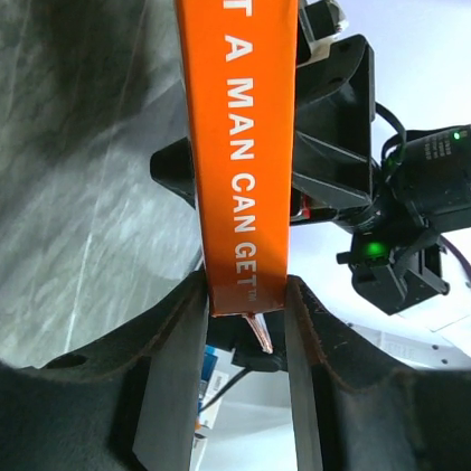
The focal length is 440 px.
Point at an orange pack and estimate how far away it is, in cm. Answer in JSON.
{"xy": [237, 5], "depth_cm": 8.3}
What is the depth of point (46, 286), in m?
0.180
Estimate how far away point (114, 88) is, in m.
0.186
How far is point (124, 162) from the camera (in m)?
0.221
